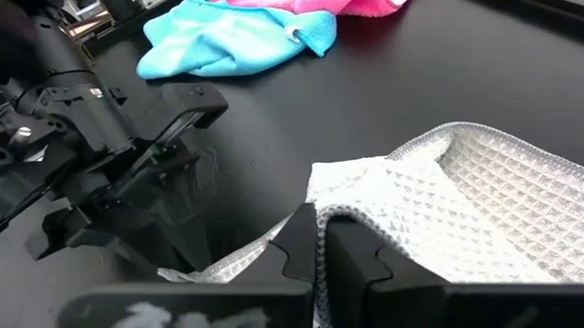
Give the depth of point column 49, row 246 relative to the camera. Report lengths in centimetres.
21.9 cm

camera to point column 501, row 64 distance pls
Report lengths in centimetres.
27.8 cm

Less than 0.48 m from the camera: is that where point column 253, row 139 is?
yes

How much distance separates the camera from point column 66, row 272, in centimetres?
27.5 cm

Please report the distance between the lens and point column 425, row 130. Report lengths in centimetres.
25.9 cm

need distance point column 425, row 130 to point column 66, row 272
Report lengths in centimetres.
32.9 cm

